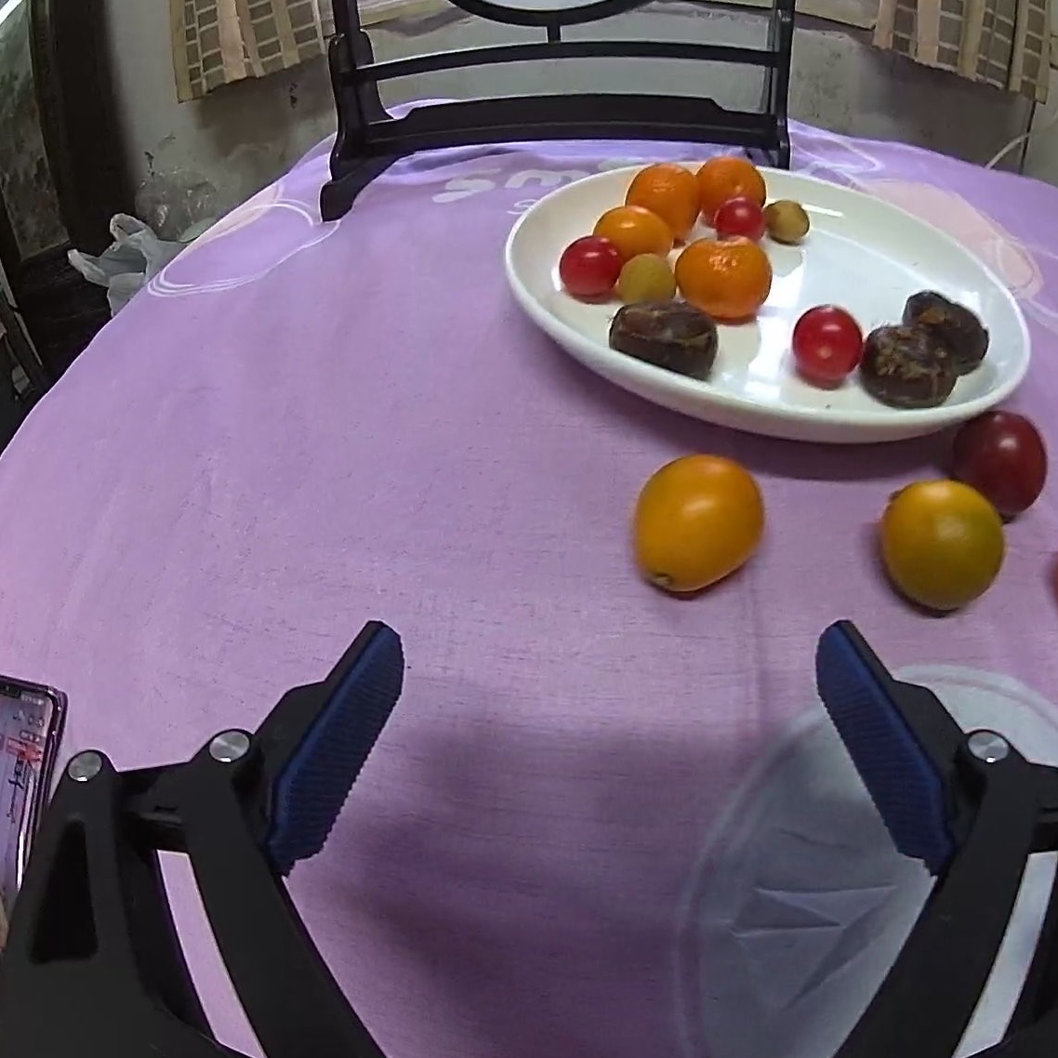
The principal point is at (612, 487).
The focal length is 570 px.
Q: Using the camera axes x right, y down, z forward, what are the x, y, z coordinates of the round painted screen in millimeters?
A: [-34, -344, 309]
